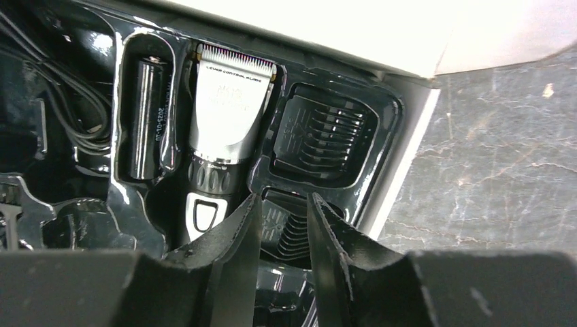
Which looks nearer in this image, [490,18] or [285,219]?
[490,18]

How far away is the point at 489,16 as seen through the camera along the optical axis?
115 mm

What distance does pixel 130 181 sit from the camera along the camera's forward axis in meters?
0.166

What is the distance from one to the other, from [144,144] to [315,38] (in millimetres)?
104

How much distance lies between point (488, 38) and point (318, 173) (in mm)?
99

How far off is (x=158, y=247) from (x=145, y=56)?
11.2 centimetres

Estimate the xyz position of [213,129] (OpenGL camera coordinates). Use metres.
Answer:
(-0.040, 0.019, -0.160)

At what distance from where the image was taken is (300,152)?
16.6cm

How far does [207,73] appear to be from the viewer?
0.154 metres

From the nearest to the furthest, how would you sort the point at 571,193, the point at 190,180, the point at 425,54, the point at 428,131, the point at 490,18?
the point at 490,18
the point at 425,54
the point at 190,180
the point at 428,131
the point at 571,193

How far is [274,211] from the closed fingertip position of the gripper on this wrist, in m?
0.032

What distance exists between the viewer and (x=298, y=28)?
12.9 cm

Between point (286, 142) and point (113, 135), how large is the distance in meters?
0.092

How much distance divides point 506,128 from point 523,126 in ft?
0.042

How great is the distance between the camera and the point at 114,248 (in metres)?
0.196

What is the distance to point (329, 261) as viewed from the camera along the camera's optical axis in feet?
0.243

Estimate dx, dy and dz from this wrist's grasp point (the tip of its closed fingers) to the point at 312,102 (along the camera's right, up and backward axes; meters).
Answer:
(0.015, 0.050, -0.006)

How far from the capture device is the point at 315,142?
6.46 inches

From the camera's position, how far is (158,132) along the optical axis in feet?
0.519

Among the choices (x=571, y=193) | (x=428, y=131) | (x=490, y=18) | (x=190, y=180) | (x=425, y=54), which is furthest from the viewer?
(x=571, y=193)

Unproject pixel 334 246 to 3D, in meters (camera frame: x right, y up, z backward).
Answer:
(0.013, -0.022, -0.079)

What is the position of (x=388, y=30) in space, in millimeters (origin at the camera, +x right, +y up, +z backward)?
(46, 60, -131)

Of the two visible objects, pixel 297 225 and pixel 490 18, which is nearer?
pixel 490 18

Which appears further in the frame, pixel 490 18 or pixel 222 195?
pixel 222 195

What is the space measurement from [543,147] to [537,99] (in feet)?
0.137

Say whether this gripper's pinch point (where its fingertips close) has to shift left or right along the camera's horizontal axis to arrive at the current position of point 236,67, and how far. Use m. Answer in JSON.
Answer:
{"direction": "left", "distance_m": 0.025}

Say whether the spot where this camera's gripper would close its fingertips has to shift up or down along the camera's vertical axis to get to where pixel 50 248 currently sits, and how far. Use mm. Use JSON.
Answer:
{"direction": "down", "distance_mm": 34}
